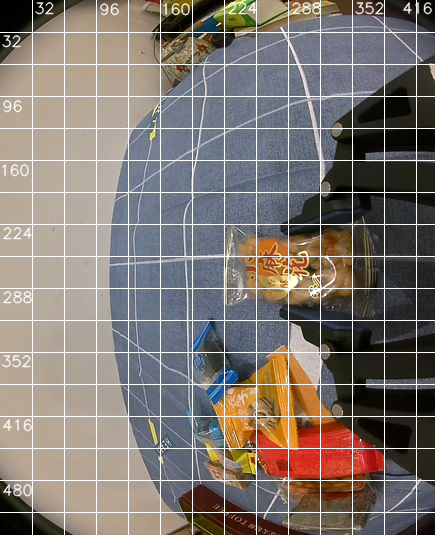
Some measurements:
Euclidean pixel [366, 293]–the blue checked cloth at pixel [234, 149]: 15.3 centimeters
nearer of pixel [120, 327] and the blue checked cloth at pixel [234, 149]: the blue checked cloth at pixel [234, 149]
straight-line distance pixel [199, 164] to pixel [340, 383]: 21.2 centimeters
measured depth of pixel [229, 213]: 16.1 centimeters
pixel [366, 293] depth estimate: 9.4 centimeters
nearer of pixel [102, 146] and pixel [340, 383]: pixel [340, 383]
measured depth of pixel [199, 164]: 18.8 centimeters
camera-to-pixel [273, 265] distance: 11.4 centimeters
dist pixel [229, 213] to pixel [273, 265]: 6.9 centimeters
